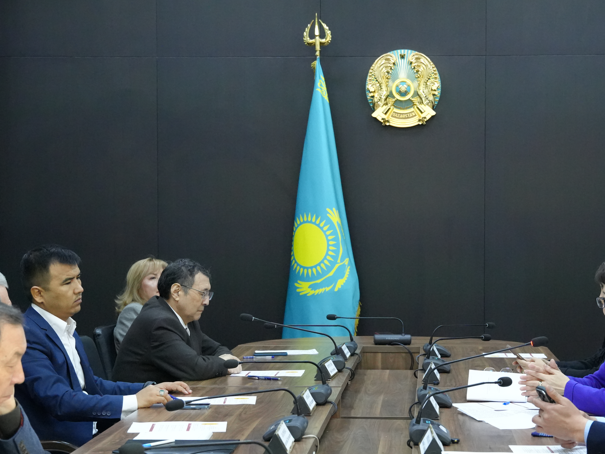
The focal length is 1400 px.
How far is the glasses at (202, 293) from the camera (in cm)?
596.2
